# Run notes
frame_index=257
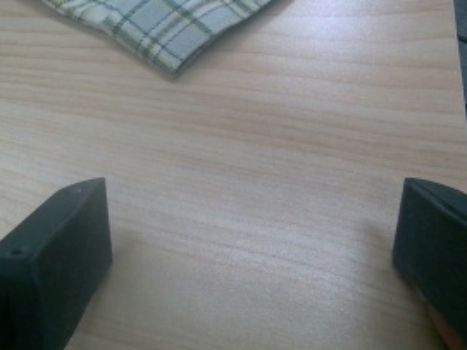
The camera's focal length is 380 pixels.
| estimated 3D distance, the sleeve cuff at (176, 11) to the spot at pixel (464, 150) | 11.1 cm. |
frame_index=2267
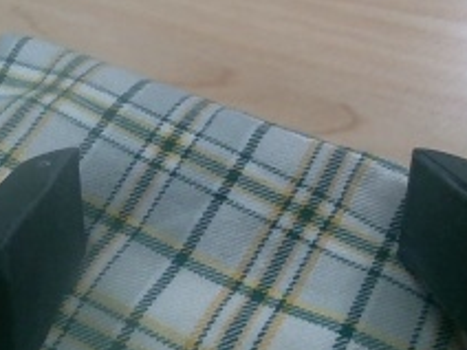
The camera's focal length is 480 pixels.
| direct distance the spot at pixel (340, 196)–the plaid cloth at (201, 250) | 3.2 cm. |
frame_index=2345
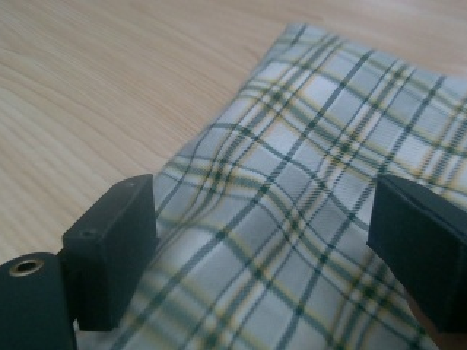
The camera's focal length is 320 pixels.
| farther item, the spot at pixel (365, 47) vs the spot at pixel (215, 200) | The spot at pixel (365, 47). |
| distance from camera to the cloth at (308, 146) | 15.4 cm. |
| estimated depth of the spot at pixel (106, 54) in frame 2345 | 21.8 cm. |
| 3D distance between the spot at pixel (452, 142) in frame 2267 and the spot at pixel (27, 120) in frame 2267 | 12.0 cm. |
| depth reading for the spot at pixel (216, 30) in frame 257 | 13.8 cm. |
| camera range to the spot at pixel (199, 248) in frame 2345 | 12.0 cm. |
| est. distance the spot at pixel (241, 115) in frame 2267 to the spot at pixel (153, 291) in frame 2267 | 4.8 cm. |
